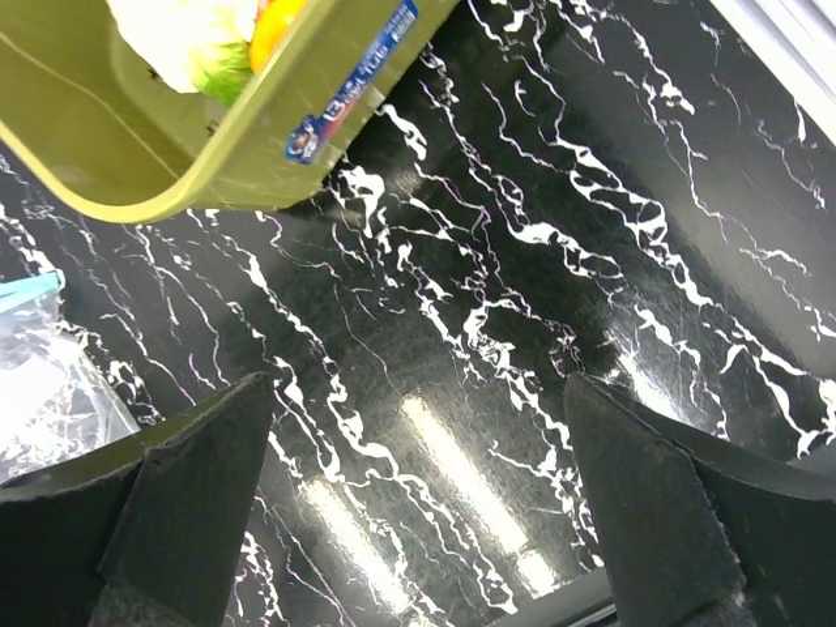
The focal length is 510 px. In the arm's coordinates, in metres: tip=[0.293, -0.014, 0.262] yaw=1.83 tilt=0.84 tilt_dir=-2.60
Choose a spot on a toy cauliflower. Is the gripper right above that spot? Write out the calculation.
Toy cauliflower: at (204, 46)
Where the gripper would land: (521, 322)
Offset right in the image ≈ -0.202 m
Offset up in the image ≈ 0.193 m
Image right, in the arm's axes = (cos(yaw), sin(yaw)) = (cos(1.83), sin(1.83)) = (-0.256, 0.967)
Image up, in the arm's axes = (-sin(yaw), cos(yaw)) = (-0.967, -0.256)
Move = offset right * image right + offset up * image up = -0.202 * (-0.256, 0.967) + 0.193 * (-0.967, -0.256) = (-0.135, -0.245) m
Target = tip + move = (0.293, -0.014) + (-0.135, -0.245) = (0.158, -0.259) m
Distance to move = sqrt((-0.135)^2 + (-0.245)^2) = 0.280 m
Lined up (within 0.02 m)? 0.280 >= 0.02, so no
